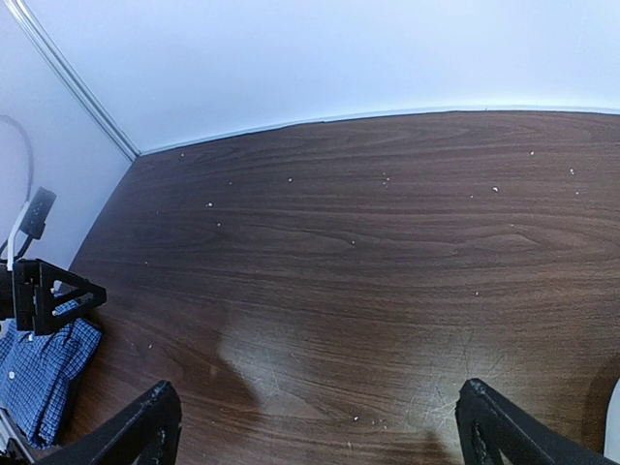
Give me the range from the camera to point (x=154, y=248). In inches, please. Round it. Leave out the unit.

19

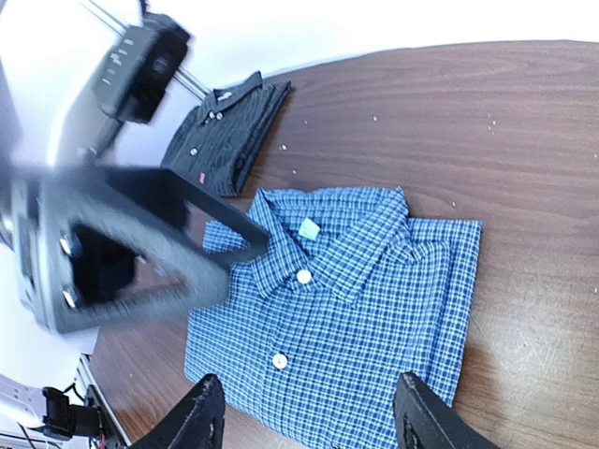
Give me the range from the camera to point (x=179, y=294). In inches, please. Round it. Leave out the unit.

4

